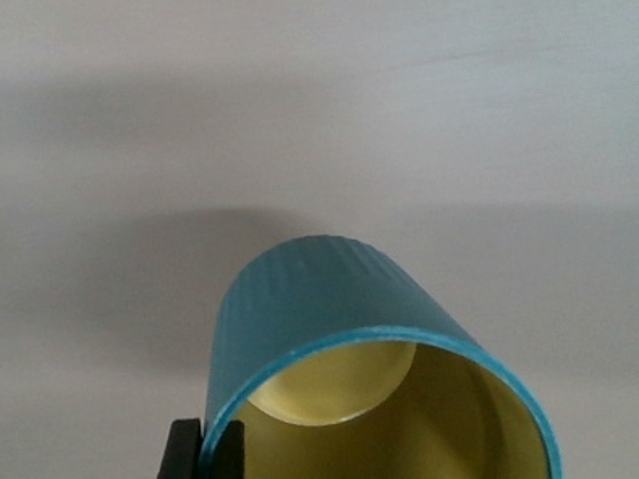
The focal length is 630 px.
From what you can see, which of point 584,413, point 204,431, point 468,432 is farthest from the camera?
point 584,413

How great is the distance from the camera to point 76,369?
1.050ft

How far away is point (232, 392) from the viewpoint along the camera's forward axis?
0.14 metres

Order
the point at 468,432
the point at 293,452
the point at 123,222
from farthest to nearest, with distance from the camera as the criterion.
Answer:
the point at 123,222, the point at 293,452, the point at 468,432

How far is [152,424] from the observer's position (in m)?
0.33

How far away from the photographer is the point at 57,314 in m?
0.31

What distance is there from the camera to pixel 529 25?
28.3cm

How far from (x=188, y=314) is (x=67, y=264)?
0.219 ft

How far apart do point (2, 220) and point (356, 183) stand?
0.18 metres

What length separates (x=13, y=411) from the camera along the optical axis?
32.6 centimetres

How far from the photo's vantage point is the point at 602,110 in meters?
0.29

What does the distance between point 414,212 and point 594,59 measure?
0.10 m

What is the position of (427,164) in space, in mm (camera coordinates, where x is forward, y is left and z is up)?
(297, -49, 35)

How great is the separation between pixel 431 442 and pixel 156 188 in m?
0.17

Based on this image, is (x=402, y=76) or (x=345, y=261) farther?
(x=402, y=76)

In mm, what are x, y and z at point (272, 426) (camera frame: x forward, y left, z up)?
(232, 18, -69)

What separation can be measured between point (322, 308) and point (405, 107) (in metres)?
0.16

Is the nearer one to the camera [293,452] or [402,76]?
[293,452]

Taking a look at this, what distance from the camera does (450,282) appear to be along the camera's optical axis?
31.2 cm

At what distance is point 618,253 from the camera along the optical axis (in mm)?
309

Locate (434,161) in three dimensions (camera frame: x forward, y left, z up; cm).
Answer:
(29.7, -5.2, 3.6)

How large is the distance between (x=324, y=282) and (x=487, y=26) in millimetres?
166

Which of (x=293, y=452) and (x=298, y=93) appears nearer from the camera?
(x=293, y=452)
